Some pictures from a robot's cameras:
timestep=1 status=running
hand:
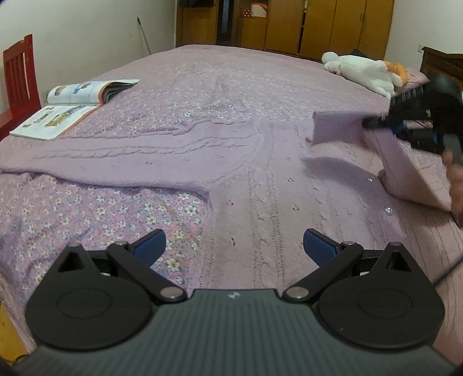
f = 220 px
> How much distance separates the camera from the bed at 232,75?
The depth is 25.2 inches.
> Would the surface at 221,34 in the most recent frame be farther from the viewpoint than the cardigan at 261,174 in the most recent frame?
Yes
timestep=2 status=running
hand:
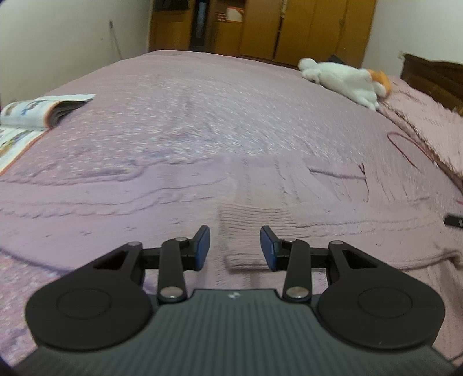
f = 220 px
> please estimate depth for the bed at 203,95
Roughly 20.2 inches from the viewpoint.
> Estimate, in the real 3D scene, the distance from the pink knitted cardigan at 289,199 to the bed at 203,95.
Just about 14.7 inches.
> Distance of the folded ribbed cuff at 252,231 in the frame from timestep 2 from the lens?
About 8.5 inches from the camera.
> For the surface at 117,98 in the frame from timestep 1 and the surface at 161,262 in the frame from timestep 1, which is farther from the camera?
The surface at 117,98 in the frame from timestep 1, it's more distant.
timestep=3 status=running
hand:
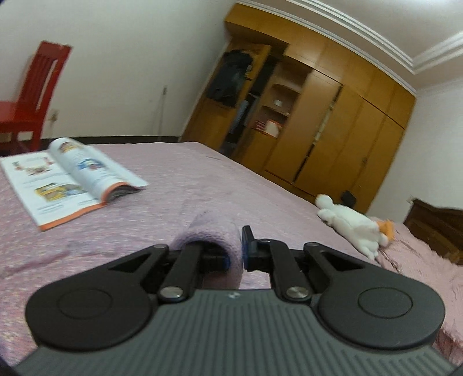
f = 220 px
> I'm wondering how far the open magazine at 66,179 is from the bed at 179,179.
The distance is about 16.0 inches.
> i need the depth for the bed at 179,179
Looks like 29.0 inches.
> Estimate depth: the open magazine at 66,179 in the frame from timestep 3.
It's 14.9 inches away.
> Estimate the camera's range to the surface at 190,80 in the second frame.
Somewhere near 24.1 inches.
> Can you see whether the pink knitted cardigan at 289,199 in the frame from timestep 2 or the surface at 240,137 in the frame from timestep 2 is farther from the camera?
The surface at 240,137 in the frame from timestep 2 is further away.
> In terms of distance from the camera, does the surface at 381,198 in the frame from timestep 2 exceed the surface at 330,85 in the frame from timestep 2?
No
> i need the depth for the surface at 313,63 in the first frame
The camera is 48.1 inches from the surface at 313,63 in the first frame.
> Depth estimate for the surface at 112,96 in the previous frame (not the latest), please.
17.6 inches from the camera.
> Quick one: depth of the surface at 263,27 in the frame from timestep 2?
83.5 inches or so.
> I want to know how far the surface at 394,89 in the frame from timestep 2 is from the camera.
The depth is 36.8 inches.
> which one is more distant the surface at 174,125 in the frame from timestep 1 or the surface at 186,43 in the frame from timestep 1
The farther one is the surface at 186,43 in the frame from timestep 1.
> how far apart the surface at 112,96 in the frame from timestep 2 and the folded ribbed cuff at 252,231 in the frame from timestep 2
I get 18.7 inches.
